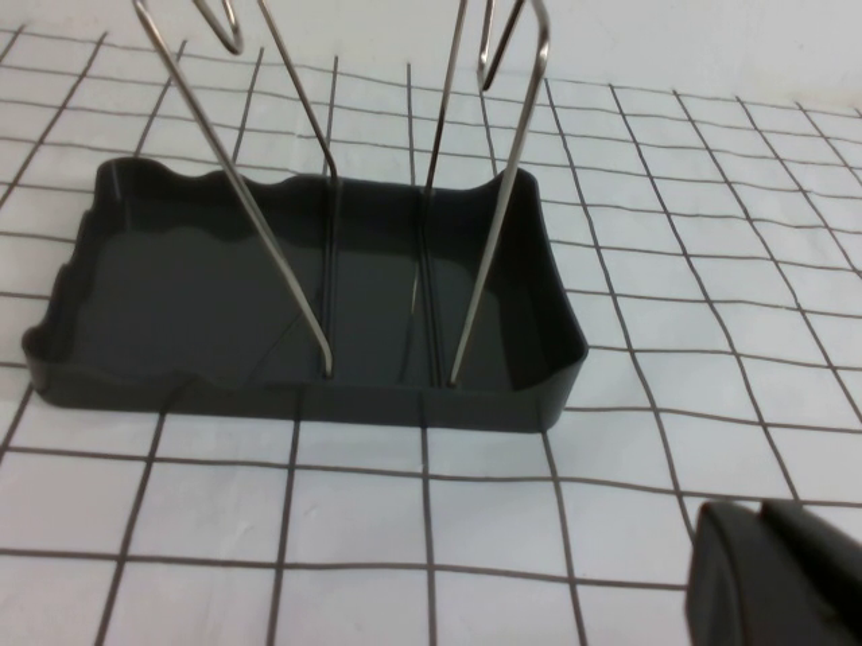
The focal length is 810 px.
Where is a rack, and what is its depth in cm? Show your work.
Location: (177, 269)
Edges: (86, 215), (540, 215)
Apparent size = 540 - 86 = 454 px
Real size ~ 21.1 cm
Distance = focal length * real size / apparent size = 810 * 21.1 / 454 = 37.6 cm
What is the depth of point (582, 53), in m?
0.557
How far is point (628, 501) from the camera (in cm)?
31.8
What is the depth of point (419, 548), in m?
0.286
